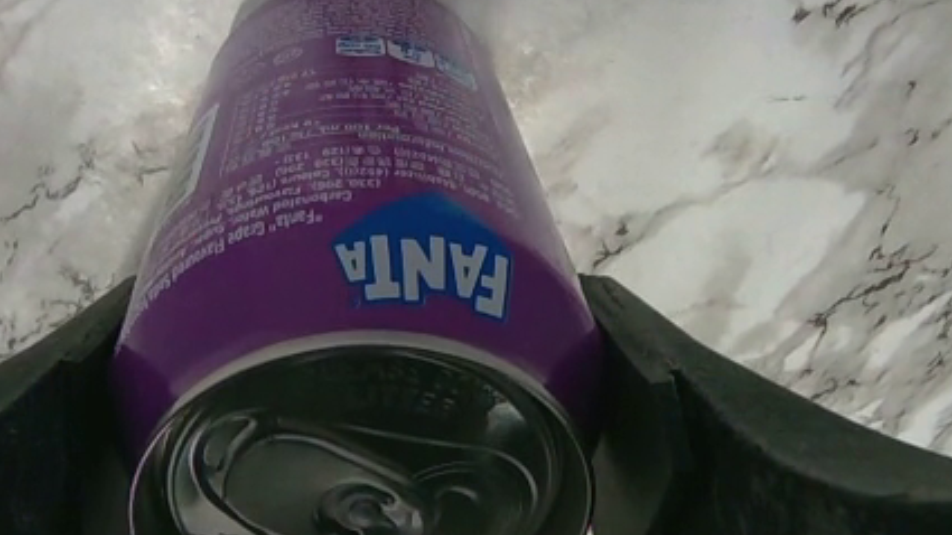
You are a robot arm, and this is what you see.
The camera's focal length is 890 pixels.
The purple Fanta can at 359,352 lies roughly 5.3 centimeters from the fingertips.
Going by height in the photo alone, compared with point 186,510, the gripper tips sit higher.
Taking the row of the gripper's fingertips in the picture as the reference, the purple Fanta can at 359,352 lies below it.
